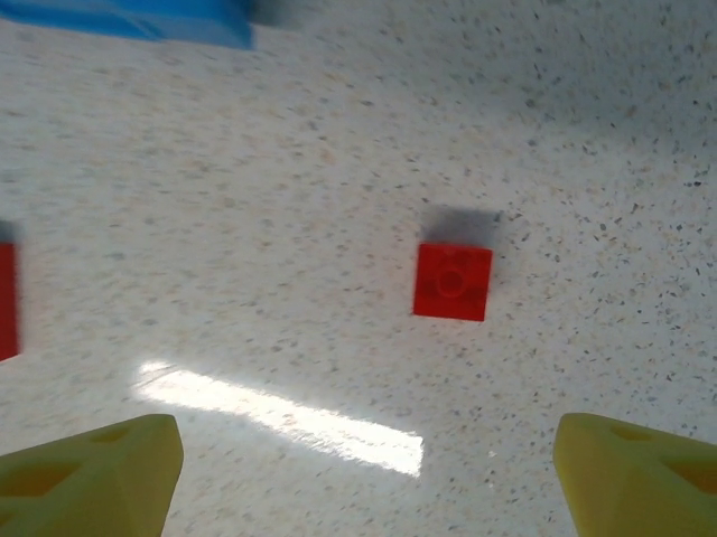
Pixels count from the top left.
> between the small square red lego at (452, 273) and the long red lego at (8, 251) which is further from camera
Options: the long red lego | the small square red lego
the long red lego
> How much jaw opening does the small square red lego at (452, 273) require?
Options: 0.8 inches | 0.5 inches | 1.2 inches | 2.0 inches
1.2 inches
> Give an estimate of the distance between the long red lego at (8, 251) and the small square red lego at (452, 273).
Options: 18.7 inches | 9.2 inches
9.2 inches
